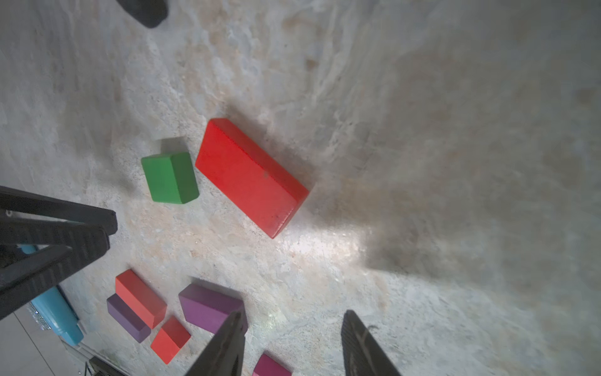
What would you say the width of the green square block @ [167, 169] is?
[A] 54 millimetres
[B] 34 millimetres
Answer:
B
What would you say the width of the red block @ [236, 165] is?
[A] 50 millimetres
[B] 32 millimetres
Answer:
B
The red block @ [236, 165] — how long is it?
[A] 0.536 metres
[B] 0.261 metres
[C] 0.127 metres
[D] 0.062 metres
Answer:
D
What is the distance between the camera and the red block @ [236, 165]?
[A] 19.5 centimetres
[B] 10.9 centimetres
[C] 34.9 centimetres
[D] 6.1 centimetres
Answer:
B
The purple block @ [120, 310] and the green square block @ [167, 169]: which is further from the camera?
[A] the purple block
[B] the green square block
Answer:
A
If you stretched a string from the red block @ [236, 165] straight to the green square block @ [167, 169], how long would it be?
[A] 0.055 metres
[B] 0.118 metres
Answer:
A
